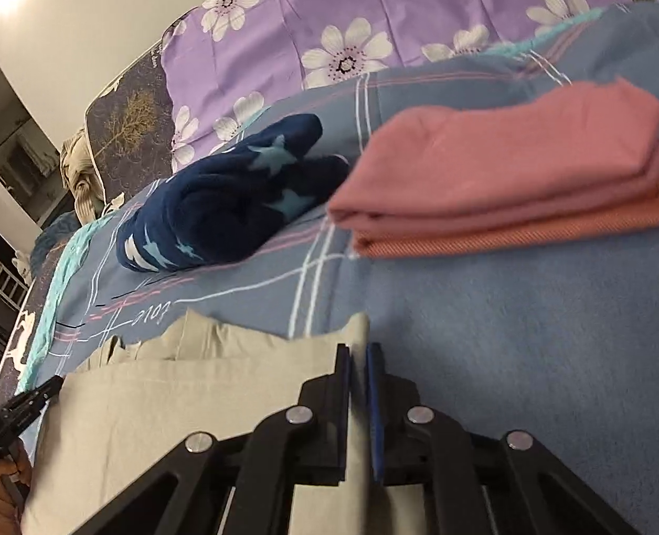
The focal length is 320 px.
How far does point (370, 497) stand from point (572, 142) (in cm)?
18.1

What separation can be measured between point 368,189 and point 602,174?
0.120 meters

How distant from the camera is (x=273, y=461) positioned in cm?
6.3

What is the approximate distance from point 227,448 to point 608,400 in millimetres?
126

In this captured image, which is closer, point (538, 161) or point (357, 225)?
point (538, 161)

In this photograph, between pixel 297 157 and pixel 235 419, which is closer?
pixel 235 419

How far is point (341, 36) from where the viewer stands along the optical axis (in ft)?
2.141

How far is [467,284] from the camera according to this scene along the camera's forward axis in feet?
0.462

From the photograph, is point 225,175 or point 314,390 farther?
point 225,175

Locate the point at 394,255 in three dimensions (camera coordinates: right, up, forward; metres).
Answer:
(0.034, 0.006, 0.168)

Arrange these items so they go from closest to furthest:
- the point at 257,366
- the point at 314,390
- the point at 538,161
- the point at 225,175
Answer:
the point at 314,390, the point at 538,161, the point at 257,366, the point at 225,175

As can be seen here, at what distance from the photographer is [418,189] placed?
0.510 feet

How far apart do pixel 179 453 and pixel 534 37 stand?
2.579ft

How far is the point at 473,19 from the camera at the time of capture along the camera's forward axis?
1.729 feet

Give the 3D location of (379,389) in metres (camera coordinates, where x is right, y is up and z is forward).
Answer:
(0.015, -0.038, 0.094)

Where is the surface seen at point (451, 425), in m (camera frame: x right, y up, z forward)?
(0.031, -0.041, 0.072)

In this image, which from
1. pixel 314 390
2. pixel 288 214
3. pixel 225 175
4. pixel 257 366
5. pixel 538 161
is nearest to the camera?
pixel 314 390

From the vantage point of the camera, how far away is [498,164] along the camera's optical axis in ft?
0.459

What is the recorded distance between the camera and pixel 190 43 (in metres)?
0.783

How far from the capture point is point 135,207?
26.89 inches

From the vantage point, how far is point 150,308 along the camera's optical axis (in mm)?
294

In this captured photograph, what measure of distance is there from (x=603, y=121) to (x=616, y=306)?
0.097m

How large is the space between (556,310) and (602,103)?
12.5 cm
